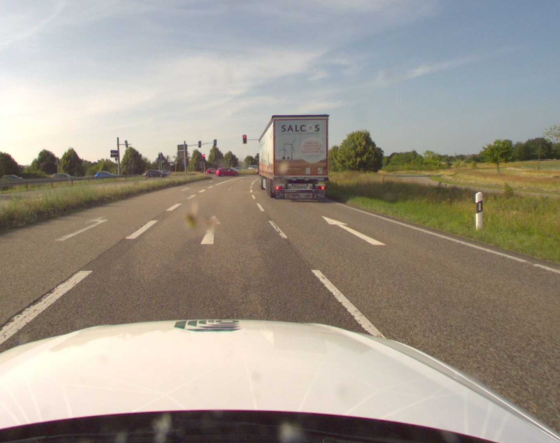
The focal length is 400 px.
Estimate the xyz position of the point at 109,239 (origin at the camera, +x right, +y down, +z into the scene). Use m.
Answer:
(-3.83, 0.44, 8.42)

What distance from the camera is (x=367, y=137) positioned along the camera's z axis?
6282 centimetres

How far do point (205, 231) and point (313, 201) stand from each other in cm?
1062

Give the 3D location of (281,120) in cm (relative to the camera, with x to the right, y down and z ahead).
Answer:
(-1, -459, 1813)

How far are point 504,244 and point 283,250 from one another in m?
4.36

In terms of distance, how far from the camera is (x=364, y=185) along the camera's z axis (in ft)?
96.8

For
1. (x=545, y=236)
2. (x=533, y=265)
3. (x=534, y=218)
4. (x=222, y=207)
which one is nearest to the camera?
(x=533, y=265)

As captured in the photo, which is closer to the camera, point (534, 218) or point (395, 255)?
point (395, 255)

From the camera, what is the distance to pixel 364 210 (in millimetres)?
15670

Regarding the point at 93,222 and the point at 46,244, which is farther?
the point at 93,222

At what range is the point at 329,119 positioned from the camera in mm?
18465

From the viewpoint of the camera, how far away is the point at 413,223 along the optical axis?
1234cm

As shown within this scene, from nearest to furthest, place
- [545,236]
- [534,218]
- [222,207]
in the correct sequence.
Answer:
[545,236]
[534,218]
[222,207]

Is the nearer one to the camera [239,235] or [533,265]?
[533,265]

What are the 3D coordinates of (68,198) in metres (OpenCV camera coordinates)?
(-8.35, -0.80, 14.36)

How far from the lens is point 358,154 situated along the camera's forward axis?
6232cm

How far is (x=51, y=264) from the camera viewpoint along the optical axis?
238 inches

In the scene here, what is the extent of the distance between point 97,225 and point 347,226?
6861 millimetres

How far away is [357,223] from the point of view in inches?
472

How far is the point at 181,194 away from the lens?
24.0m

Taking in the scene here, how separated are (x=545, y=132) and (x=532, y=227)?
25.7m

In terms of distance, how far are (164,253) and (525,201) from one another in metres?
14.8

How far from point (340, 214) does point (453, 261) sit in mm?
6886
